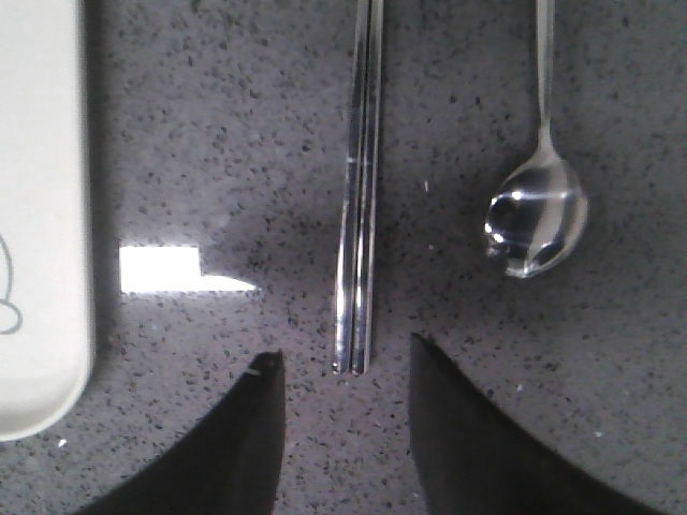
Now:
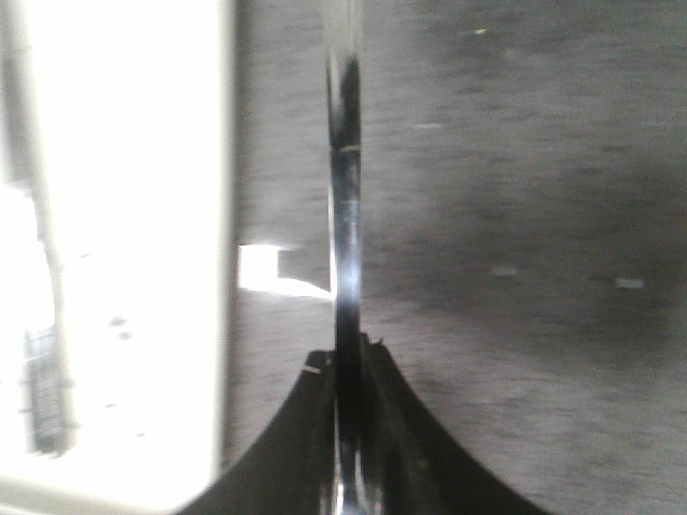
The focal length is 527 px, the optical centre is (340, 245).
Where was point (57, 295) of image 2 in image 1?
out of view
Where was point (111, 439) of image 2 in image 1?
out of view
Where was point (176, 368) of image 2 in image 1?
[29, 249]
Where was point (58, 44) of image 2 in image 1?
out of view
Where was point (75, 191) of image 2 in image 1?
out of view
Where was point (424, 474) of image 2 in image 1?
on the gripper
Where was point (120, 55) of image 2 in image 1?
out of view
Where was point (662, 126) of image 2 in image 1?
out of view
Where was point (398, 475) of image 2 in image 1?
on the gripper
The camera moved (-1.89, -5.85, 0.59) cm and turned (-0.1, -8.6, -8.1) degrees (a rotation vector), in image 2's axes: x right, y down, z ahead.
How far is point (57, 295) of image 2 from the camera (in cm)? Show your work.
In image 1: out of view, so can't triangulate
Estimated depth: about 19.9 cm
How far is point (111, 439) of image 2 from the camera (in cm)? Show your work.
In image 1: out of view, so can't triangulate
Estimated depth: about 20.8 cm
